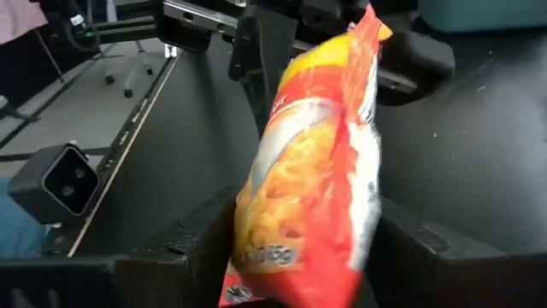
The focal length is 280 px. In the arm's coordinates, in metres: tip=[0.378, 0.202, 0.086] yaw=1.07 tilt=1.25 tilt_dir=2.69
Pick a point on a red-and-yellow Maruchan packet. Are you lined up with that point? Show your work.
Red-and-yellow Maruchan packet: at (308, 208)
Spot straight below the gripper: (299, 202)
Offset right in the picture ≈ 0.004 m
Offset up in the picture ≈ -0.025 m
Picture right, in the arm's axes = (cos(yaw), sin(yaw)) = (cos(1.07), sin(1.07)) = (0.480, 0.877)
Picture up, in the arm's axes = (-sin(yaw), cos(yaw)) = (-0.877, 0.480)
Move = offset right × picture right + offset up × picture up = 0.004 × (0.480, 0.877) + (-0.025) × (-0.877, 0.480) = (0.024, -0.008) m
Goal = tip + move = (0.378, 0.202) + (0.024, -0.008) = (0.402, 0.194) m
Distance to move = √(0.024² + (-0.008)²) = 0.025 m
Lined up (within 0.02 m)? 0.025 ≥ 0.02, so no
